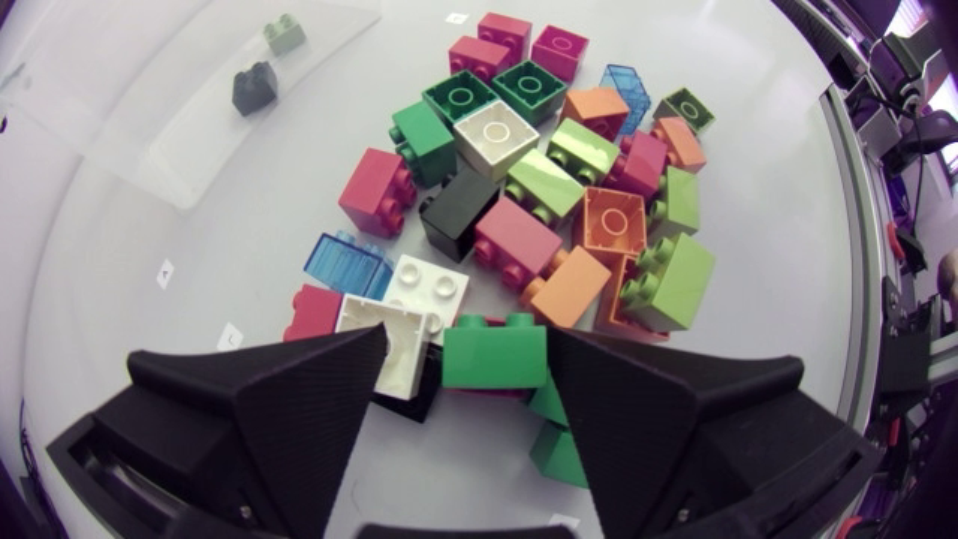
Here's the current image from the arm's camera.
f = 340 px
Query: If the pink brick at column 503, row 30 were slid to the green brick at column 494, row 357, which way would it move in the image, down or up?
Result: down
Query: When the red duplo brick at column 377, row 196 is moved to the green brick at column 494, row 357, is the motion up or down in the image?
Result: down
Query: Quick one: is the green brick at column 494, row 357 farther from the lens than the pink brick at column 503, row 30, or closer?
Result: closer
Query: Would getting the red duplo brick at column 377, row 196 to the green brick at column 494, row 357 involve moving it closer to the camera or farther from the camera?
Result: closer
